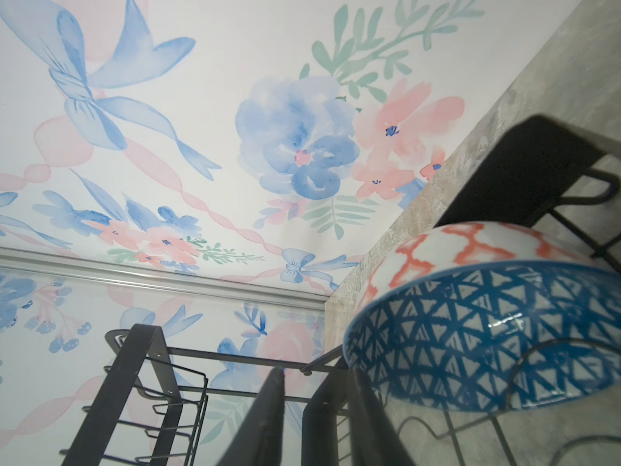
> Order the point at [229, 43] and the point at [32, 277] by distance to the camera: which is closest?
The point at [229, 43] is the nearer one.
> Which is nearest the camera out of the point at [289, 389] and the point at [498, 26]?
The point at [498, 26], it seems.
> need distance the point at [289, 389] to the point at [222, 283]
Around 0.256 meters.
